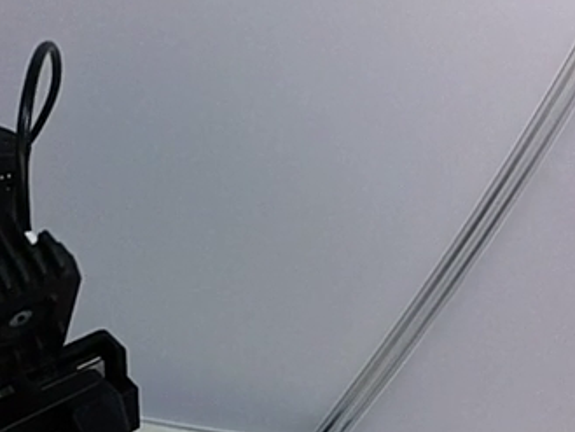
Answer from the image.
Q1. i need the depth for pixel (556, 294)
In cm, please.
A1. The camera sees pixel (556, 294) at a depth of 69.4cm.

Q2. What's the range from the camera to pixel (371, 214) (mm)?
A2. The estimated depth of pixel (371, 214) from the camera is 753mm.

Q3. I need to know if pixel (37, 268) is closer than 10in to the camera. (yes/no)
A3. yes

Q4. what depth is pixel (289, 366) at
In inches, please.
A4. In this image, the depth of pixel (289, 366) is roughly 32.7in.

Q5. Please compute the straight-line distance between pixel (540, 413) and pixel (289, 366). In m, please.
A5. Between pixel (540, 413) and pixel (289, 366), the distance is 0.355m.

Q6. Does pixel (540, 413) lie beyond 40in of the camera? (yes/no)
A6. no

